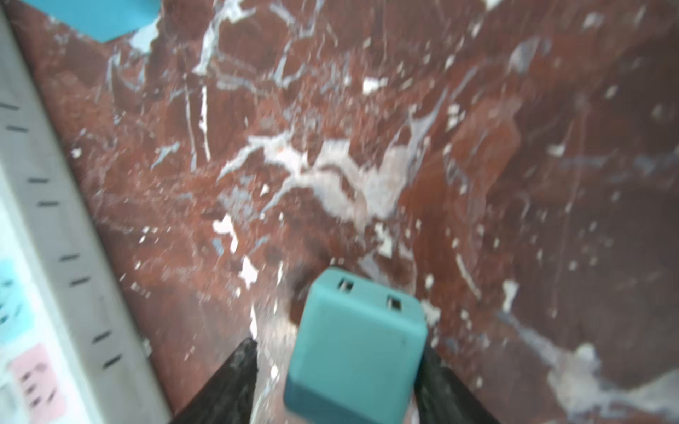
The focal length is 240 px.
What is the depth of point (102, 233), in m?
0.140
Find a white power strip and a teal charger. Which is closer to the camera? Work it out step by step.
White power strip: at (76, 374), depth ≈ 11.1 cm
Teal charger: at (361, 336), depth ≈ 7.7 cm
Compare the depths: 7.7 < 11.1
Closer: teal charger
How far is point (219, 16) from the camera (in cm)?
11.0
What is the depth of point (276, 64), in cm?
10.5
